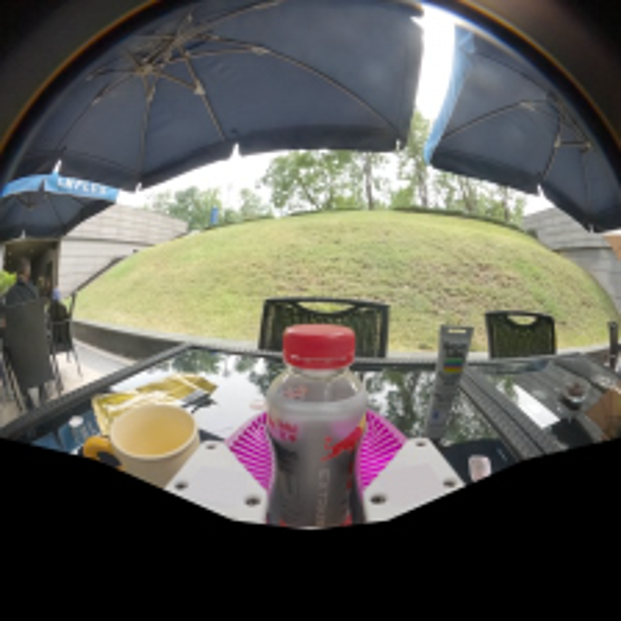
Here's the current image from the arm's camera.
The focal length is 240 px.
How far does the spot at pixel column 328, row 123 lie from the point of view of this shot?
1351 mm.
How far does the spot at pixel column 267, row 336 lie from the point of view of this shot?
876 mm.
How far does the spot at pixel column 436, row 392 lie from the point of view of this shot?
270 mm.
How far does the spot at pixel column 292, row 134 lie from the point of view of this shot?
1408 mm.
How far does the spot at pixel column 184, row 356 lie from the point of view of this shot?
578 mm.
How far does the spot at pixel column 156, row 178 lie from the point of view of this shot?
1705 mm.
